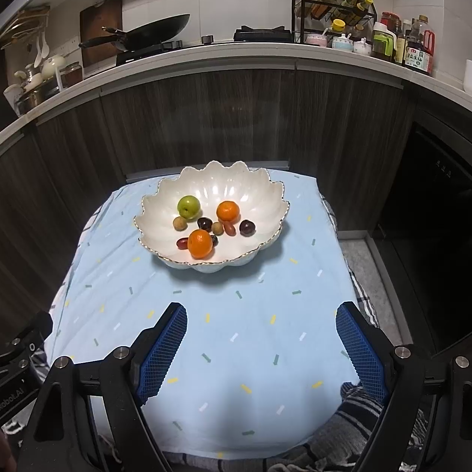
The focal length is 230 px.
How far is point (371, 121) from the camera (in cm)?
61.6
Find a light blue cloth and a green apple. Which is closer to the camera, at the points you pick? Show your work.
Light blue cloth: at (256, 374), depth ~ 27.1 cm
Green apple: at (187, 206), depth ~ 43.6 cm
Comparison: 27.1 < 43.6
Closer: light blue cloth
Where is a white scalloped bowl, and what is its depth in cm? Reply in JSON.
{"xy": [215, 184], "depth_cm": 50.4}
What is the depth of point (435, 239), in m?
0.55
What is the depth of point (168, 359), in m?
0.09
